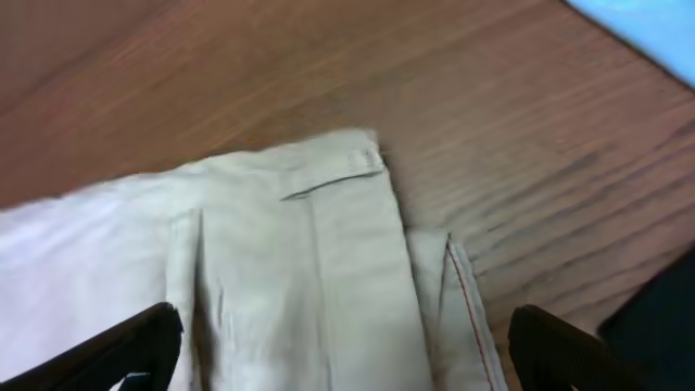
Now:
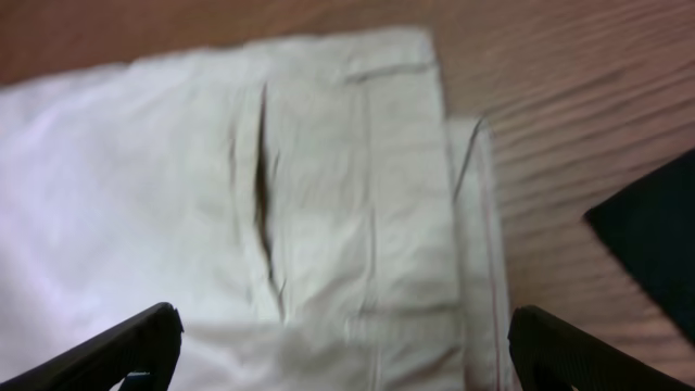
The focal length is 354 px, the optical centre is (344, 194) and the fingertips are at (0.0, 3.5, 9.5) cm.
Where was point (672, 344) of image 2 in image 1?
out of view
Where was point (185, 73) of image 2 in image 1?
[113, 203]
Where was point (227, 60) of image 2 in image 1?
[158, 185]
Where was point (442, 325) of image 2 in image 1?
out of view
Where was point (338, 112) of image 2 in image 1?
[282, 234]
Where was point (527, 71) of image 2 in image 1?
[493, 161]
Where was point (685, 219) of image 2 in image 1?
out of view
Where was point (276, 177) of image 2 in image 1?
[221, 321]
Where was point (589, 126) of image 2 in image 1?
[575, 218]
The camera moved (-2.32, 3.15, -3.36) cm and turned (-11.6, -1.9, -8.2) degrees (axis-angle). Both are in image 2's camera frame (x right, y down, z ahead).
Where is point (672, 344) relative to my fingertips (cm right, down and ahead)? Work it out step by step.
In image 1: out of view, so can't triangulate
Depth ≈ 16.0 cm
Right of the camera ≈ 15.0 cm
Down from the camera ≈ 6.9 cm
From the fingertips = (right, down, depth) - fingertips = (15.0, 6.9, 16.0) - (0.0, 3.5, 9.5) = (15.0, 3.4, 6.5) cm
Between the fingers? no
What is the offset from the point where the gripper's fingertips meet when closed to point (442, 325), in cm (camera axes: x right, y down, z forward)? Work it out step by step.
In image 1: out of view, so can't triangulate
Depth ≈ 19.2 cm
Right of the camera = (x - centre x) * depth / focal length = (442 - 344) * 19.2 / 354 = 5.3 cm
Down from the camera = (y - centre y) * depth / focal length = (325 - 194) * 19.2 / 354 = 7.1 cm
From the fingertips = (right, down, depth) - fingertips = (5.3, 7.1, 19.2) - (0.0, 3.5, 9.5) = (5.3, 3.6, 9.7) cm
Between the fingers? no
